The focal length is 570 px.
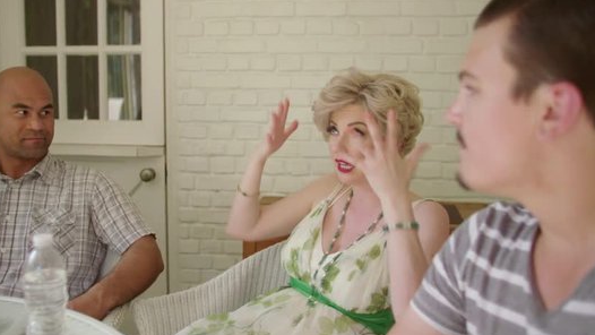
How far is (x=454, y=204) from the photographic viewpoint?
9.00ft

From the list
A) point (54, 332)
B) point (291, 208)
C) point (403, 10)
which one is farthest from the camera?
point (403, 10)

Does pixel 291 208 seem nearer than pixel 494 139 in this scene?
No

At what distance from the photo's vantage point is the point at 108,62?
3.12 meters

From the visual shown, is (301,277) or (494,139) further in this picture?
(301,277)

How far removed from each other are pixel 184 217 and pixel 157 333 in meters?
1.38

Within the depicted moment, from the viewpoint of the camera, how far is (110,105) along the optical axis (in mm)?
3152

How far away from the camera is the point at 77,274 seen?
6.76 feet

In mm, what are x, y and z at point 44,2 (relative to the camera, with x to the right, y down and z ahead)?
(-1432, -932, 3156)

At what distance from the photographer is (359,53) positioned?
289cm

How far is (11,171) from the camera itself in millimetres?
2199

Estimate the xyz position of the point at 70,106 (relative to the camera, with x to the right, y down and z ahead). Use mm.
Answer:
(-1293, -345, 3185)

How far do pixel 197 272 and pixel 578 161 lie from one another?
2560 millimetres

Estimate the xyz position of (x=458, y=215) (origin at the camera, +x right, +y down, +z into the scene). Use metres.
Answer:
(0.70, 0.21, 2.50)

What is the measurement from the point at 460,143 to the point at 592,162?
0.20m

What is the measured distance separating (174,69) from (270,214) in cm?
133

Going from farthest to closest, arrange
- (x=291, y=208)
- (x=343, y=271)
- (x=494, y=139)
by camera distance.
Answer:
1. (x=291, y=208)
2. (x=343, y=271)
3. (x=494, y=139)

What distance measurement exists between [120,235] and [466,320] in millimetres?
1391

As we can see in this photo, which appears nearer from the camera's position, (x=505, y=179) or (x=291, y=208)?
(x=505, y=179)

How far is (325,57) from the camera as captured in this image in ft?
9.52

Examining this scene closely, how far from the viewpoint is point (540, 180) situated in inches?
34.1

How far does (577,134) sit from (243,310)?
3.96ft

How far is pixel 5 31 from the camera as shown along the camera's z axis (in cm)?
314
